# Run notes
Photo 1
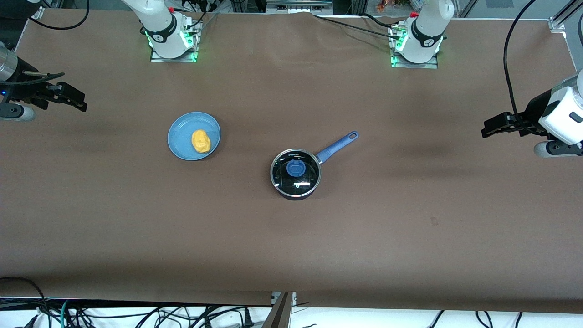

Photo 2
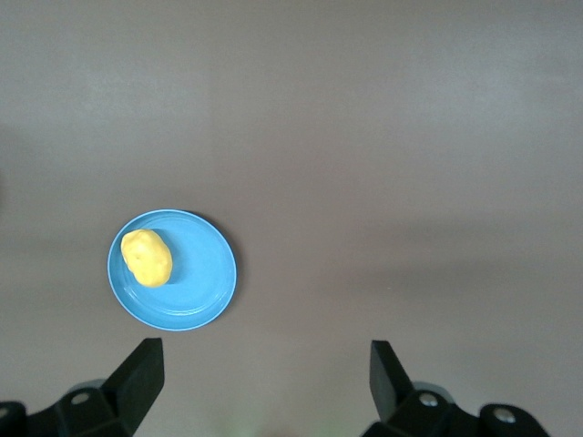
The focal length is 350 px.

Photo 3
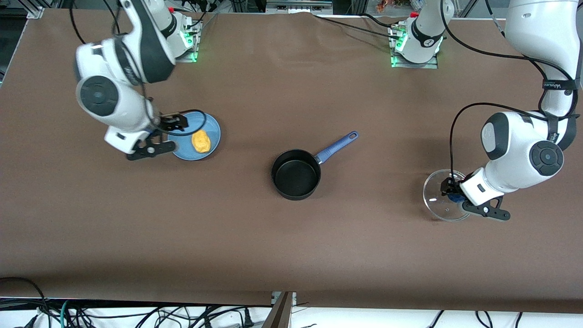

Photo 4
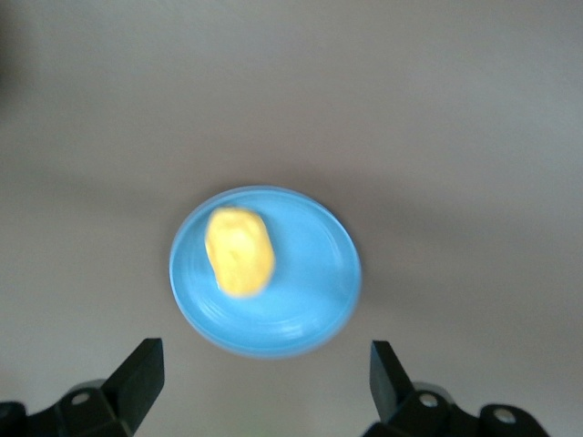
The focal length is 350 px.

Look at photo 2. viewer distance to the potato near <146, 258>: 50.6 cm
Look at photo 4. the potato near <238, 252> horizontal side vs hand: left
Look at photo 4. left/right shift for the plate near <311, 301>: right by 3.2 cm
